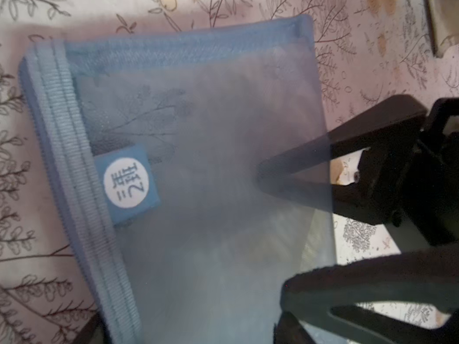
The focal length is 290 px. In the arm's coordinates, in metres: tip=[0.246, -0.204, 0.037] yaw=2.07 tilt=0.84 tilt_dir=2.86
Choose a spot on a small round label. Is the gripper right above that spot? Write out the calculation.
Small round label: pixel (128, 185)
Spot straight below the gripper: (163, 302)
Offset right in the image ≈ -0.016 m
Offset up in the image ≈ 0.042 m
Image right, in the arm's axes = (cos(yaw), sin(yaw)) = (cos(2.07), sin(2.07)) = (-0.479, 0.878)
Image up, in the arm's axes = (-sin(yaw), cos(yaw)) = (-0.878, -0.479)
Move = offset right * image right + offset up * image up = -0.016 * (-0.479, 0.878) + 0.042 * (-0.878, -0.479) = (-0.029, -0.034) m
Goal = tip + move = (0.246, -0.204) + (-0.029, -0.034) = (0.217, -0.238) m
Length of the move = sqrt((-0.029)^2 + (-0.034)^2) = 0.045 m
Lined up (within 0.02 m)? 0.045 >= 0.02, so no
